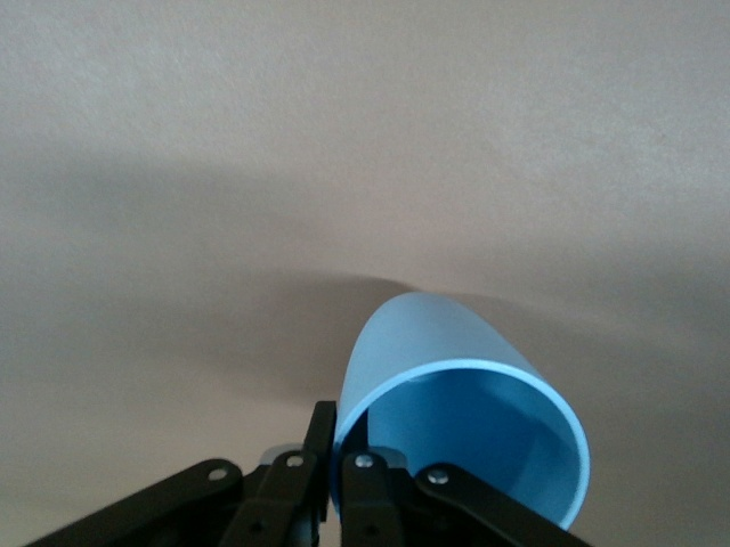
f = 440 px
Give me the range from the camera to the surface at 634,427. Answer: 25.3cm
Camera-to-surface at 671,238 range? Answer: 22.6cm
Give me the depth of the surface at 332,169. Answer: 22.9cm
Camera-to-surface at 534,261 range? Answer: 23.4cm
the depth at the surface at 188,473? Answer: 11.3cm
